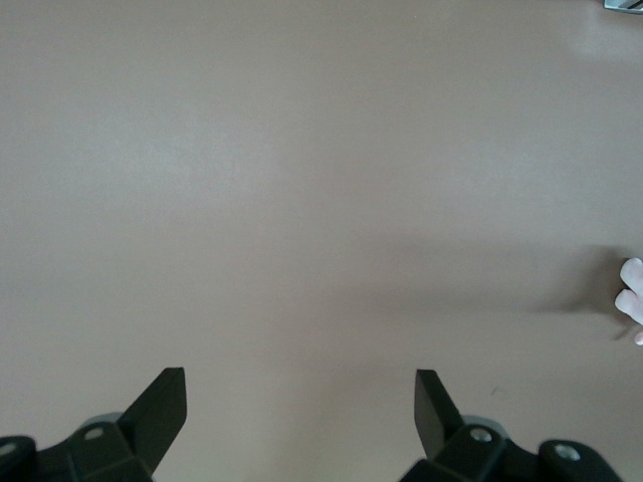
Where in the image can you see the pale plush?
(633,299)

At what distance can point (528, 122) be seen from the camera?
0.624 metres

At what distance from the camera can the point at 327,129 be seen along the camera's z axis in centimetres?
61.1

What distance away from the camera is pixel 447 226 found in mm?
640

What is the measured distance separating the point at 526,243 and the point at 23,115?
82.2 cm

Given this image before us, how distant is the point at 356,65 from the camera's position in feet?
1.970

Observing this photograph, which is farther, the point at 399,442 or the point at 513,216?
the point at 399,442

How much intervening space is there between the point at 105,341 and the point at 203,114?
402 mm

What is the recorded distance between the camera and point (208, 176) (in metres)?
0.611

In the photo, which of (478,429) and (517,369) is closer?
(478,429)

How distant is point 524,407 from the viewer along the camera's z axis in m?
0.687

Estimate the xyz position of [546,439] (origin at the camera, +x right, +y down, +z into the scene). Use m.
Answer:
(0.400, 0.351, 0.697)

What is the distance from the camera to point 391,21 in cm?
59.4

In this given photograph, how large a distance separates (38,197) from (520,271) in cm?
78.9

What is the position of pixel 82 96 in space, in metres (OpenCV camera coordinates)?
(-0.368, -0.226, 0.587)

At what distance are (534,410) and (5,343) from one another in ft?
2.976

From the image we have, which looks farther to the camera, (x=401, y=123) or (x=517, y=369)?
(x=517, y=369)

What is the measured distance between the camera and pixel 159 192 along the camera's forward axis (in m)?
0.610
